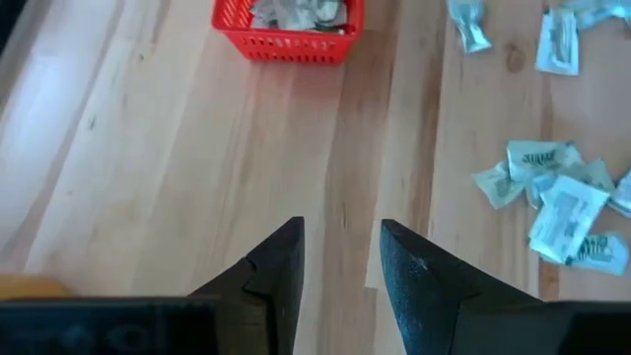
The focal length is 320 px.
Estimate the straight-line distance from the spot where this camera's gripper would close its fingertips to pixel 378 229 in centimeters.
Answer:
14.9

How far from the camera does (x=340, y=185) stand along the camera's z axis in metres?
0.261

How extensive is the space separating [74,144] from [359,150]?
24.2cm

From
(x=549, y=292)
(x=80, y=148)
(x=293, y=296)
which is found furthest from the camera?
(x=80, y=148)

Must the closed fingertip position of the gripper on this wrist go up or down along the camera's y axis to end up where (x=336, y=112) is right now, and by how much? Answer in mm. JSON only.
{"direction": "up", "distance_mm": 78}

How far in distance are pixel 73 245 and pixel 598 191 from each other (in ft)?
1.337

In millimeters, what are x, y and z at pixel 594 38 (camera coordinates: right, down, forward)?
(255, -131, 292)

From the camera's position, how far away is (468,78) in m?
0.283

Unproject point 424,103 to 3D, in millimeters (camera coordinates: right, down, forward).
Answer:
(93, -68, 278)

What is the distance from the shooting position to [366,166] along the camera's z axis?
0.868 feet

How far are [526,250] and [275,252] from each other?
0.245 meters

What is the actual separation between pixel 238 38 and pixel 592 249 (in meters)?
0.319

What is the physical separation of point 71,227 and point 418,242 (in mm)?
279

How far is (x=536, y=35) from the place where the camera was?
11.52 inches

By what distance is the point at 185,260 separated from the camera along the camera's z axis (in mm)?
246

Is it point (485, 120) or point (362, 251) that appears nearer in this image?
point (362, 251)

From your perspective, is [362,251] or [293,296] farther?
[362,251]

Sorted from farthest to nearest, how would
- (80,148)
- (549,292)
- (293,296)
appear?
(80,148)
(549,292)
(293,296)

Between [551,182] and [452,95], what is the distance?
4.16 inches

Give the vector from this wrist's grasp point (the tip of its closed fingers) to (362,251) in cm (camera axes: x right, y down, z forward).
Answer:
(2.4, 3.6, 13.8)

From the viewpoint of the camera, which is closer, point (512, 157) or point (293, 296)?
point (293, 296)

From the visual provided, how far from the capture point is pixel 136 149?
26.8 centimetres

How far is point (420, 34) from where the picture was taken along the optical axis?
0.293m

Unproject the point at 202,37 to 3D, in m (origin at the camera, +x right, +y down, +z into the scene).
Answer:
(-0.107, -0.132, 0.294)

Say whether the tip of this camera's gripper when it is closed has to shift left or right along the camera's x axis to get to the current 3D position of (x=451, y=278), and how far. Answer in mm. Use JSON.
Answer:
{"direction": "right", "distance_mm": 18}

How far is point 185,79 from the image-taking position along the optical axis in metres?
0.283

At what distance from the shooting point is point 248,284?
0.208ft
